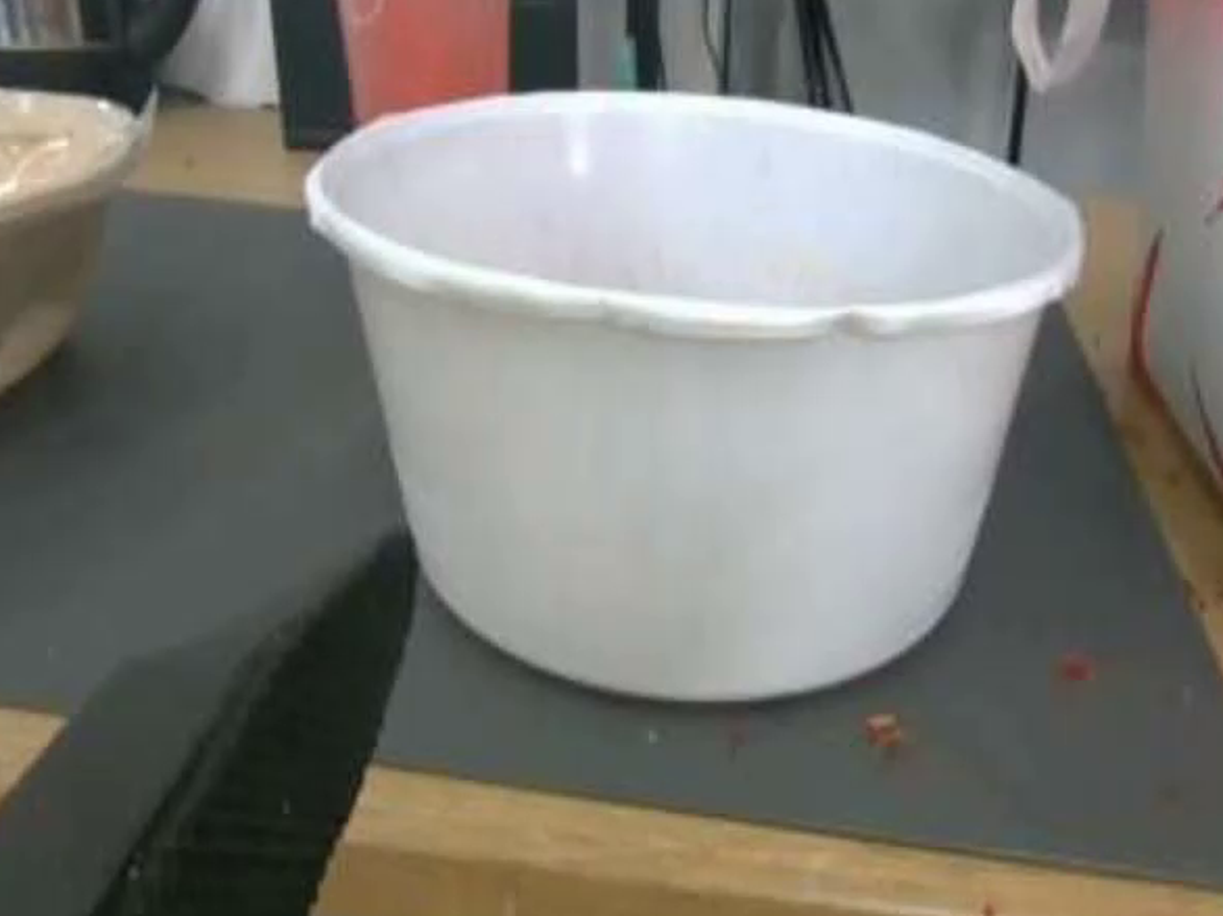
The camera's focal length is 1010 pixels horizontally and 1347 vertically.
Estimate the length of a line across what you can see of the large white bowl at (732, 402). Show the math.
Real size ≈ 16.6 cm
Edges: (374, 368), (1005, 428)
Size in pixels = √((1005 − 374)² + (428 − 368)²) = 634 px
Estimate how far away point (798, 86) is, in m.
2.968
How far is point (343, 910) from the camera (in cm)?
23.1
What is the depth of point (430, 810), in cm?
23.4
